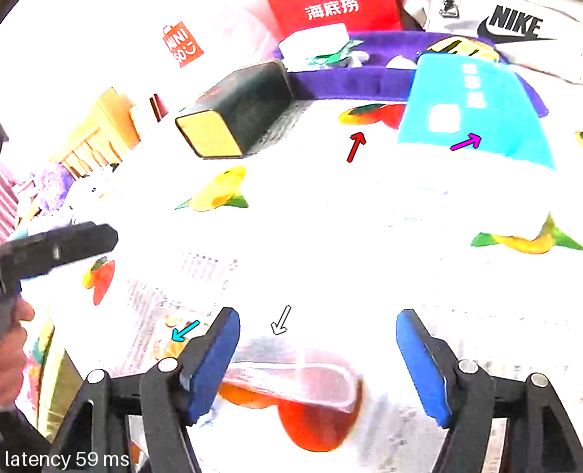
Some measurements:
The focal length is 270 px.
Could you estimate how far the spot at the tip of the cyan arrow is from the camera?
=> About 15.8 cm
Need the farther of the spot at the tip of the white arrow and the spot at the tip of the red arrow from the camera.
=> The spot at the tip of the red arrow
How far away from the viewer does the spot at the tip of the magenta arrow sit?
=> About 9.7 cm
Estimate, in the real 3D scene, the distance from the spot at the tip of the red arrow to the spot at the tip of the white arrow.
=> About 18.1 cm
